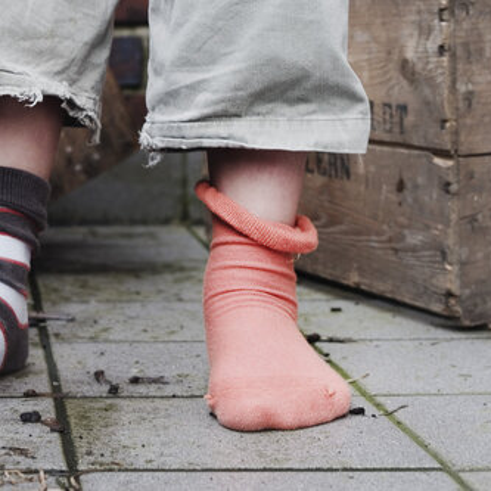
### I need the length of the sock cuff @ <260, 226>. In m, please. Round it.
0.1m.

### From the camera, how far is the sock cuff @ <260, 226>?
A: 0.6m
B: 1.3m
B

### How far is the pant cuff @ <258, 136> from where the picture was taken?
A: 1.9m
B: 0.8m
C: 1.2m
C

